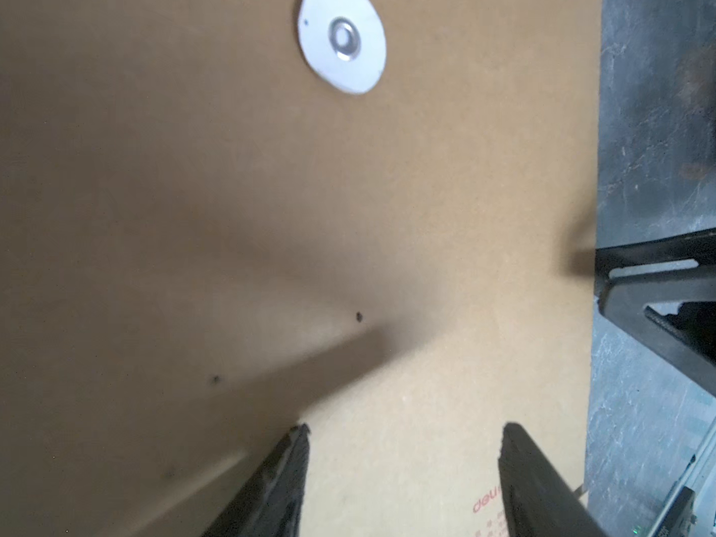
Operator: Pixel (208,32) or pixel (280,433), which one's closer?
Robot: pixel (208,32)
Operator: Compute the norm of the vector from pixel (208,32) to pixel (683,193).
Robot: approx. 0.311 meters
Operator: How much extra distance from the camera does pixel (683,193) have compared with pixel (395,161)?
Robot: approx. 0.120 meters
